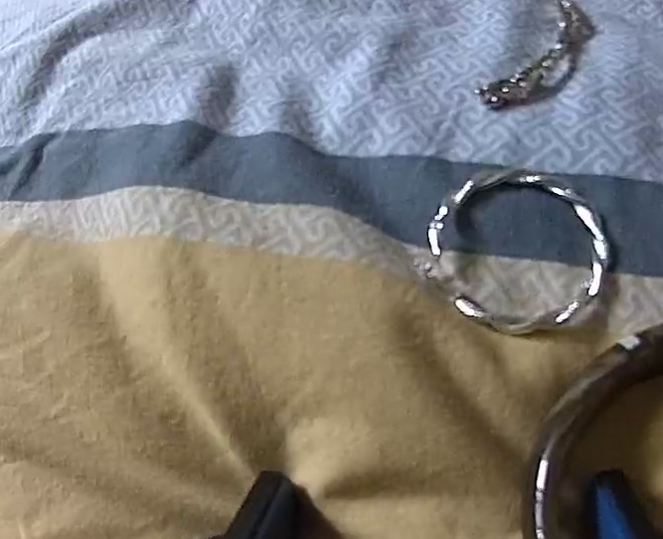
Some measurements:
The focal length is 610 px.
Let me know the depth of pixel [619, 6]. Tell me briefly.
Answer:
Around 0.175 meters.
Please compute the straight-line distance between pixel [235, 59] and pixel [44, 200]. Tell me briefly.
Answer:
Approximately 0.071 meters.
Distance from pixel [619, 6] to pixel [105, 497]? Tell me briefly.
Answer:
Around 0.203 meters, point to point.
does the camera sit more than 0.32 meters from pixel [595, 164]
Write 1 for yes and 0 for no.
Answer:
0
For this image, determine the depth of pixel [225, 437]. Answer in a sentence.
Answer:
The camera is 0.110 meters from pixel [225, 437].
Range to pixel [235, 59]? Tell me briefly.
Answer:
Approximately 0.181 meters.
